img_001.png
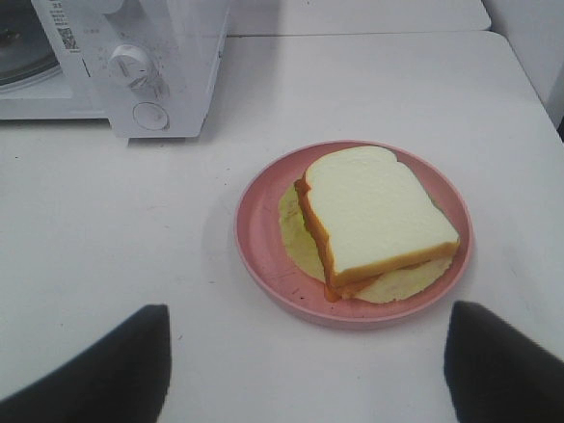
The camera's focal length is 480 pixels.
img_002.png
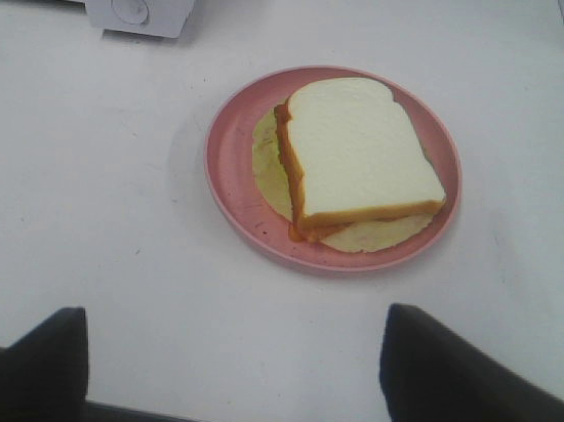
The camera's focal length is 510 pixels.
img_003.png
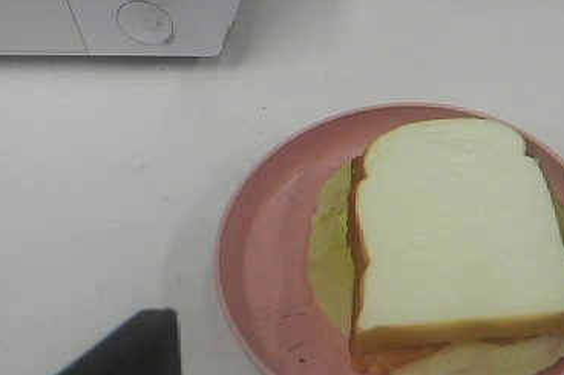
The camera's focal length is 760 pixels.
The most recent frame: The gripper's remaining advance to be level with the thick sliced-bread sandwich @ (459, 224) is 244 mm.
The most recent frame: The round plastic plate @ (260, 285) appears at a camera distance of 415 mm.
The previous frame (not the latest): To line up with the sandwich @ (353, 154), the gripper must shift right.
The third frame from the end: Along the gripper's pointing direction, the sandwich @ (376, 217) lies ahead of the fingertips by 272 mm.
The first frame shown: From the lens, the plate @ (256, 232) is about 451 mm away.
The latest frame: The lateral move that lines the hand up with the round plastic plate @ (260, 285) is 65 mm to the left.
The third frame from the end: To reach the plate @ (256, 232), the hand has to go left.
